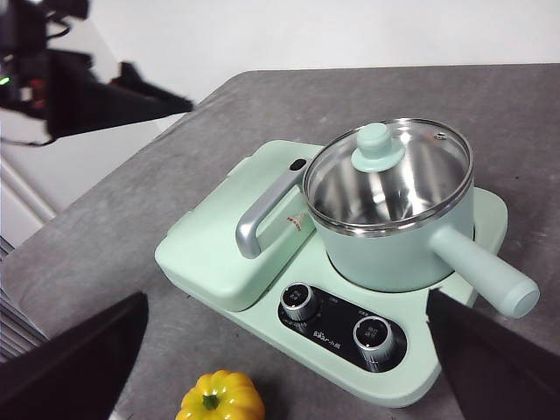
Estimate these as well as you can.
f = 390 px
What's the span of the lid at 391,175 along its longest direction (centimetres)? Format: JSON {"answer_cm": 15.3}
